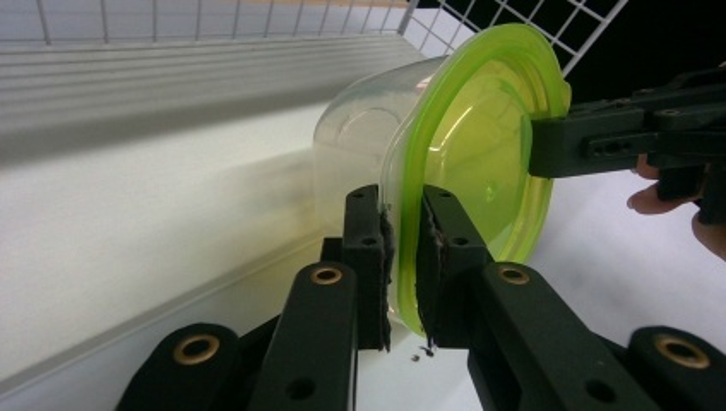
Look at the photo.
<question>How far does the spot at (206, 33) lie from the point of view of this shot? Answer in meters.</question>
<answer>0.247 meters</answer>
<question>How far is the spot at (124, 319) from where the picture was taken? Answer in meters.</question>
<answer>0.123 meters</answer>
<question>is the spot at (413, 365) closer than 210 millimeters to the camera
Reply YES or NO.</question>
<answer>YES</answer>
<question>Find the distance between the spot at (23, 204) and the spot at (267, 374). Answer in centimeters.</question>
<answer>14.1 centimeters</answer>
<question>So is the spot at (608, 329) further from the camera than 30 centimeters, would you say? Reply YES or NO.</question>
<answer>NO</answer>
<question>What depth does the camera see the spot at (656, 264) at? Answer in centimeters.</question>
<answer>29.9 centimeters</answer>
